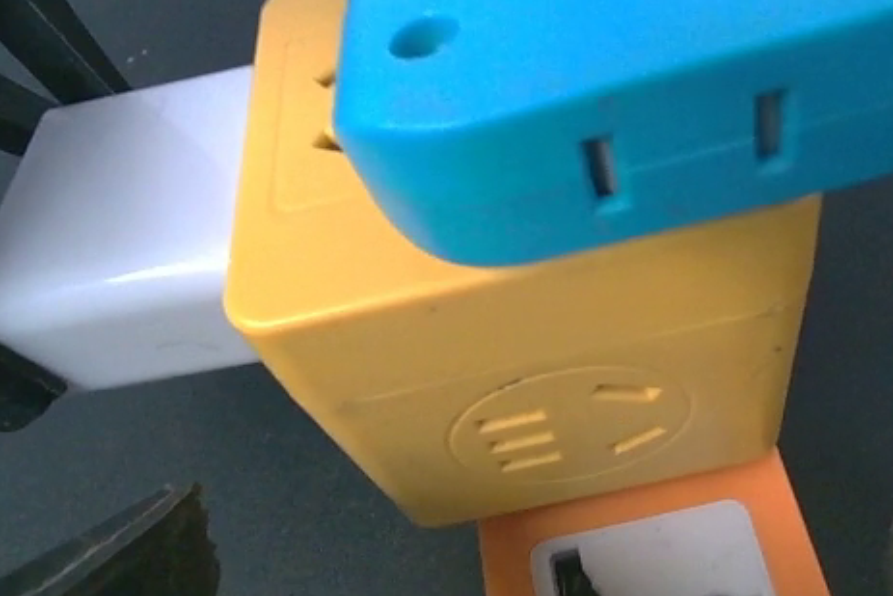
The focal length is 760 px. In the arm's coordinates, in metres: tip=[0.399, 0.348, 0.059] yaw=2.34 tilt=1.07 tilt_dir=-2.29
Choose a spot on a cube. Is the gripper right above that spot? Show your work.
Cube: at (537, 346)
Spot straight below the gripper: (579, 587)
Offset right in the picture ~ 0.002 m
Offset up in the picture ~ 0.012 m
Picture right, in the arm's axes = (cos(yaw), sin(yaw)) = (cos(2.34), sin(2.34)) = (-0.696, 0.718)
Picture up, in the arm's axes = (-sin(yaw), cos(yaw)) = (-0.718, -0.696)
Move = offset right * picture right + offset up * picture up = 0.002 * (-0.696, 0.718) + 0.012 * (-0.718, -0.696) = (-0.010, -0.007) m
Goal = tip + move = (0.399, 0.348) + (-0.010, -0.007) = (0.389, 0.341) m
Distance to move = sqrt((-0.010)**2 + (-0.007)**2) = 0.012 m
Lined up (within 0.02 m)? 0.012 < 0.02, so yes
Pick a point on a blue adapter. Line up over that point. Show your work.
Blue adapter: at (691, 18)
Spot straight below the gripper: (579, 587)
Offset right in the picture ~ 0.020 m
Offset up in the picture ~ 0.017 m
Picture right, in the arm's axes = (cos(yaw), sin(yaw)) = (cos(2.34), sin(2.34)) = (-0.696, 0.718)
Picture up, in the arm's axes = (-sin(yaw), cos(yaw)) = (-0.718, -0.696)
Move = offset right * picture right + offset up * picture up = 0.020 * (-0.696, 0.718) + 0.017 * (-0.718, -0.696) = (-0.026, 0.003) m
Goal = tip + move = (0.399, 0.348) + (-0.026, 0.003) = (0.373, 0.351) m
Distance to move = sqrt((-0.026)**2 + 0.003**2) = 0.026 m
Lined up before the move (within 0.02 m)? 0.026 >= 0.02, so no
